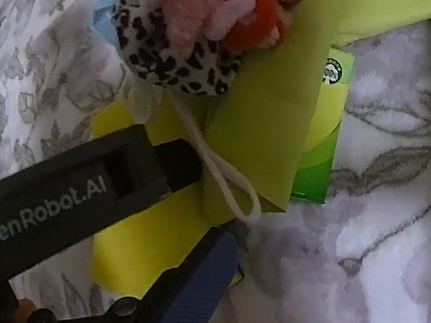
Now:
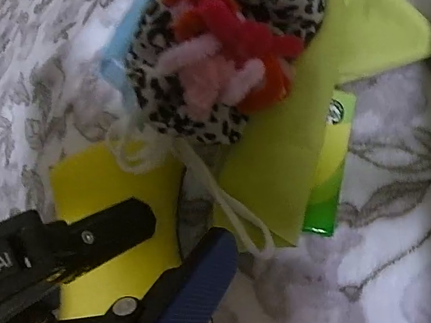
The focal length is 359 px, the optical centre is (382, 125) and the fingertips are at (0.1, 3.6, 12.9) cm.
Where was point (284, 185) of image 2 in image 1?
[275, 144]
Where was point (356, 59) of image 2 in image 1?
[358, 17]
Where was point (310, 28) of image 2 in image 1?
out of view
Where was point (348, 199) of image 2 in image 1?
[348, 165]
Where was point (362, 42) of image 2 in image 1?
out of view
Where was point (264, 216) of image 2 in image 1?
[253, 178]
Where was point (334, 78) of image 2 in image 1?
[333, 35]
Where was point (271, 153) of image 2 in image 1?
[261, 108]
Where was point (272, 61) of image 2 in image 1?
out of view
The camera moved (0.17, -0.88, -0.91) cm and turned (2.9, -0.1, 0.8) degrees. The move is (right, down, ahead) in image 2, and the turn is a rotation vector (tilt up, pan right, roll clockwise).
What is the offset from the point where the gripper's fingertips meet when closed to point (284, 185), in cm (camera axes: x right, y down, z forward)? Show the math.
Same point in image 1: (275, 144)
Lens distortion: too large to triangulate
Depth by eye ≈ 13.0 cm
Right of the camera ≈ -3.7 cm
Down from the camera ≈ 2.3 cm
From the fingertips = (right, down, depth) - fingertips = (-3.7, 2.3, 13.0) - (0.1, 3.6, 12.9) = (-3.8, -1.3, 0.1) cm
If I closed now, would that point be between the fingertips? maybe
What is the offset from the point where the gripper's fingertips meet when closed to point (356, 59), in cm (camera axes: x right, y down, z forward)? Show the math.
Same point in image 1: (358, 17)
Lens distortion: too large to triangulate
Depth by eye ≈ 15.9 cm
Right of the camera = (x - centre x) * depth / focal length = (356 - 382) * 15.9 / 359 = -1.2 cm
Down from the camera = (y - centre y) * depth / focal length = (59 - 125) * 15.9 / 359 = -2.9 cm
From the fingertips = (right, down, depth) - fingertips = (-1.2, -2.9, 15.9) - (0.1, 3.6, 12.9) = (-1.3, -6.5, 3.0) cm
If I closed now, would that point be between the fingertips? no
